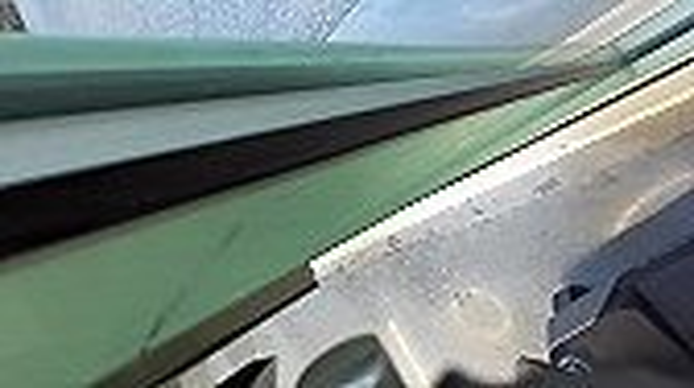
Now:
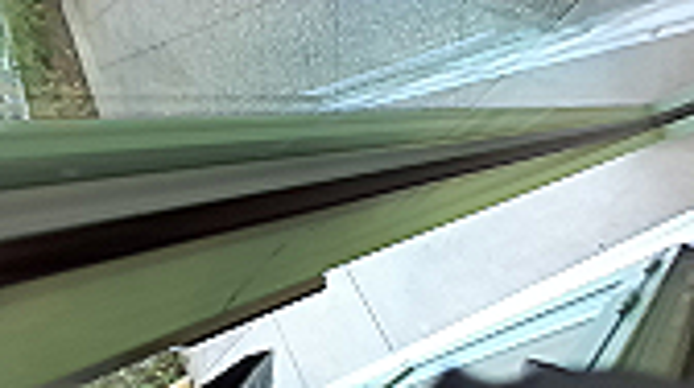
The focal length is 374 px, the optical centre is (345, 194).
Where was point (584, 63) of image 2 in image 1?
out of view
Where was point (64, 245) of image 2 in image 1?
on the gripper
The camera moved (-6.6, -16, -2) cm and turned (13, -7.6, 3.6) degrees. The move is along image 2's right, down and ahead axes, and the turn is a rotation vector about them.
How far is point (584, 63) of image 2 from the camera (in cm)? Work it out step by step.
In image 1: out of view, so can't triangulate
Estimated depth ≈ 87.1 cm
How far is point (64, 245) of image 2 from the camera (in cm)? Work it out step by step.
In image 1: it moves with the camera, so can't triangulate
Estimated depth ≈ 11.8 cm
